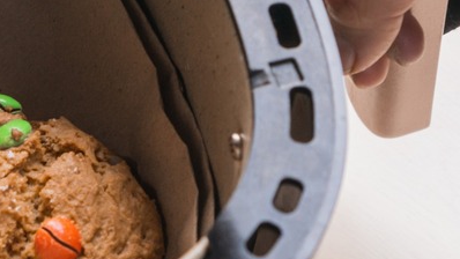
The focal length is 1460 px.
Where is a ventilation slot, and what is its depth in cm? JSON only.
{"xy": [301, 115], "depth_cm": 35.9}
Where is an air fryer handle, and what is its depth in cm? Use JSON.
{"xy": [430, 7], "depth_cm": 45.0}
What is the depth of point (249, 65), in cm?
35.7
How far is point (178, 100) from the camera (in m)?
0.417
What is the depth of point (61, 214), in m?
0.412
